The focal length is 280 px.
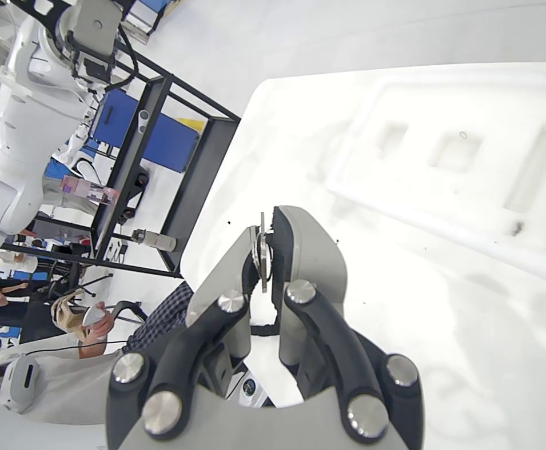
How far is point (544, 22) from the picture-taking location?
0.740 meters

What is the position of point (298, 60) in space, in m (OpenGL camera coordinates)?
(0.146, 0.972, -1.581)

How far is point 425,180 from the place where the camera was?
1.115 ft

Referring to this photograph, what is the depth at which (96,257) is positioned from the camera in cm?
105.6

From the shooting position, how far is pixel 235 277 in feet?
0.321

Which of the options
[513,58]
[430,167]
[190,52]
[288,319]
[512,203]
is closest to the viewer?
[288,319]

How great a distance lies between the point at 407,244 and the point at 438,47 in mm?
1030

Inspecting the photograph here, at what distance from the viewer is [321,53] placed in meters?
1.450

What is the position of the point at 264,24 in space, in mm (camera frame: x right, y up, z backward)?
(-72, 1512, -2001)

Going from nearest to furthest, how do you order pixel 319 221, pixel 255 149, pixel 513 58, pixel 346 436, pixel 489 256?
pixel 346 436 < pixel 489 256 < pixel 319 221 < pixel 255 149 < pixel 513 58

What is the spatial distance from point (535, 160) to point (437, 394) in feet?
0.914

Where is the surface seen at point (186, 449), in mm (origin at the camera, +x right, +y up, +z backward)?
(-18, -46, -53)

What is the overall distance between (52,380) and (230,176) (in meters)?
0.772

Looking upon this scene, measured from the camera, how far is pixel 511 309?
26.9 centimetres

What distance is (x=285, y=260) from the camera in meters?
0.102

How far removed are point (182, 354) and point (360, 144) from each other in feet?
1.391

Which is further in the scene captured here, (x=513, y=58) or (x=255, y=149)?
(x=513, y=58)

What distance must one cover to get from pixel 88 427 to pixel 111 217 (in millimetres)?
818

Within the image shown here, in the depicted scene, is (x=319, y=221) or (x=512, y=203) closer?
(x=512, y=203)

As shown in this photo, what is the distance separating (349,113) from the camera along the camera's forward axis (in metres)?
0.490

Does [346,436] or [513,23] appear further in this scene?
[513,23]

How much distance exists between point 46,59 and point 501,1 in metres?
1.333

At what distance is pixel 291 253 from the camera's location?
3.89 inches
